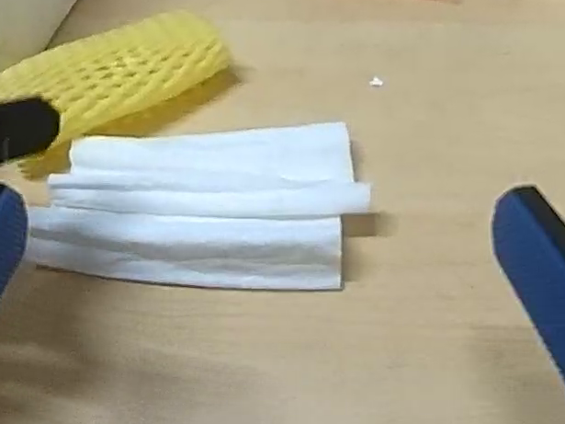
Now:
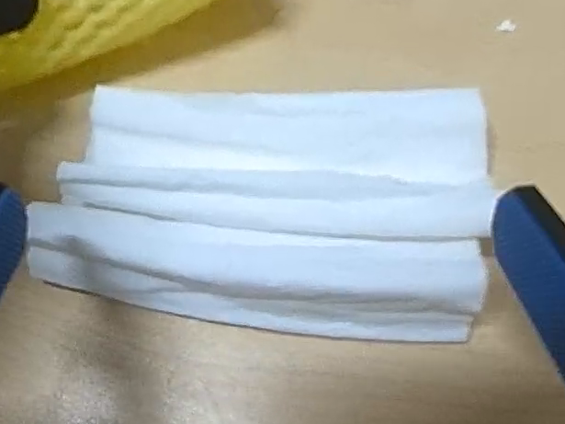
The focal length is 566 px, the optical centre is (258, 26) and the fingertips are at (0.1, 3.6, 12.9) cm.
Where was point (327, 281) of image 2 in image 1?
[234, 239]
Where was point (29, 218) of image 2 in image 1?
[28, 216]
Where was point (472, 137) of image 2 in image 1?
[339, 152]
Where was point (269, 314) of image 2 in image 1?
[199, 272]
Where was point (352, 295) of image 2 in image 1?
[255, 249]
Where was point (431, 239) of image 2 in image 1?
[307, 217]
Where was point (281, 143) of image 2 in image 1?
[207, 164]
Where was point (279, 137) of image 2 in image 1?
[204, 160]
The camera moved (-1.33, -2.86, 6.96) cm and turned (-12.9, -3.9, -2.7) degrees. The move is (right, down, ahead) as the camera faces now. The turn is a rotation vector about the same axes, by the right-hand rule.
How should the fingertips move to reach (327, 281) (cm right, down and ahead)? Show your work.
Same point in image 1: (234, 239)
Lens distortion: noticeable, but triangulation still works here
With the camera's turn undone = (234, 239) rotated by (12.9, 3.9, 2.7) degrees = (266, 102)
Shift in y = 102 − 281 = -179 px
Pixels from centre = 102 − 26 = 76 px
Depth = (focal length × move down − pixels from centre × move ahead) ÷ shift = (566 × (-2.86) − 76 × 6.96) ÷ (-179) = (-1618.76 − 528.96) ÷ (-179) = -2147.72 ÷ (-179) = 12.0 cm
Right of the camera ≈ 1.6 cm
Down from the camera ≈ 5.9 cm
Offset = (right, down, depth) − fingertips = (1.6, 5.9, 12.0) − (0.1, 3.6, 12.9) = (1.5, 2.3, -0.9) cm
If I closed now, would that point be between the fingertips? no
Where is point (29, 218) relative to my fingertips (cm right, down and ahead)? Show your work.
Same point in image 1: (28, 216)
Lens distortion: noticeable, but triangulation still works here
With the camera's turn undone = (28, 216) rotated by (12.9, 3.9, 2.7) degrees = (76, 70)
Shift in y = 70 − 218 = -148 px
Pixels from centre = 70 − 26 = 44 px
Depth = (focal length × move down − pixels from centre × move ahead) ÷ shift = (566 × (-2.86) − 44 × 6.96) ÷ (-148) = (-1618.76 − 306.24) ÷ (-148) = -1925 ÷ (-148) = 13.0 cm
Right of the camera ≈ -5.8 cm
Down from the camera ≈ 4.9 cm
Offset = (right, down, depth) − fingertips = (-5.8, 4.9, 13.0) − (0.1, 3.6, 12.9) = (-5.9, 1.3, 0.1) cm
If I closed now, would that point be between the fingertips? no
